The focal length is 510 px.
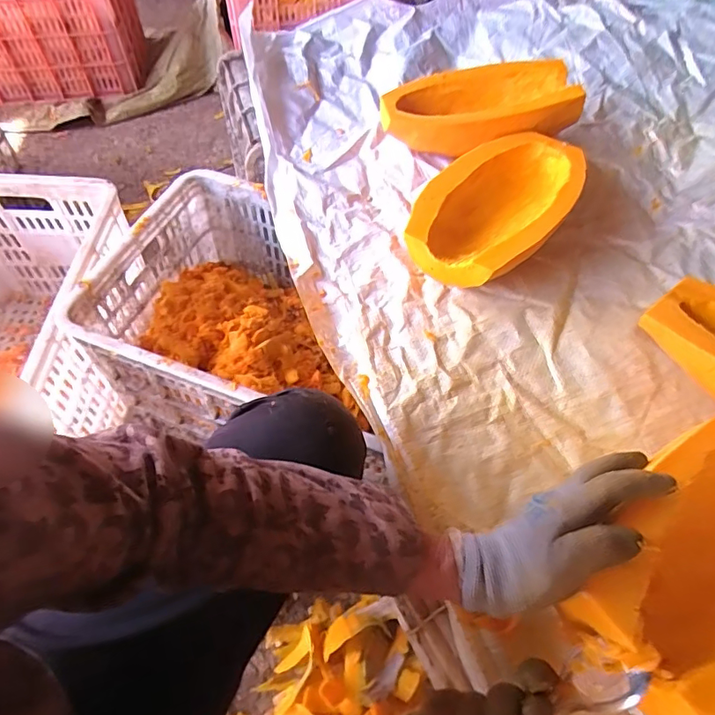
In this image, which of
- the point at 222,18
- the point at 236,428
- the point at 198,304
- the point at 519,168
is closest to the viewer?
the point at 236,428

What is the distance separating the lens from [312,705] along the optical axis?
0.65 metres

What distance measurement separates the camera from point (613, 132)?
0.77 m

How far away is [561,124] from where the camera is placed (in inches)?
26.98

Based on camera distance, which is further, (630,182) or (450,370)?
(630,182)

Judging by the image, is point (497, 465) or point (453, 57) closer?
point (497, 465)

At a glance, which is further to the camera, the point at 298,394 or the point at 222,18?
the point at 222,18

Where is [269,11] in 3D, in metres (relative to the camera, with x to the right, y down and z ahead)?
(-0.246, -0.962, 1.411)

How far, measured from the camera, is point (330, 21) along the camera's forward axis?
2.959 ft

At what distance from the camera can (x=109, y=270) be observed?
2.295 feet

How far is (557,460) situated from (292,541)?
28.5 centimetres

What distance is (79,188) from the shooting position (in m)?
0.81

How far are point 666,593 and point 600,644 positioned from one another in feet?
0.31

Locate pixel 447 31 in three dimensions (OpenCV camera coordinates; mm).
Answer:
(164, -592, 920)

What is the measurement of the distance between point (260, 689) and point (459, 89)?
872 mm

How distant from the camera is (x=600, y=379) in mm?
532

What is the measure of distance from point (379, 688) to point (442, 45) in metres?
1.01

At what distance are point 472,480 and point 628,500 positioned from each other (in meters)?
0.14

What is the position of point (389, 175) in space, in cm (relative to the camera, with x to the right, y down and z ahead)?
(4.5, -25.6, 71.5)

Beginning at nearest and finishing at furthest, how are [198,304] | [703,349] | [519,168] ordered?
[703,349] < [519,168] < [198,304]

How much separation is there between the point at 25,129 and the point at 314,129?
0.98 meters

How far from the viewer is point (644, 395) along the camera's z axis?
52.1cm

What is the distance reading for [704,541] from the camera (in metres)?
0.42
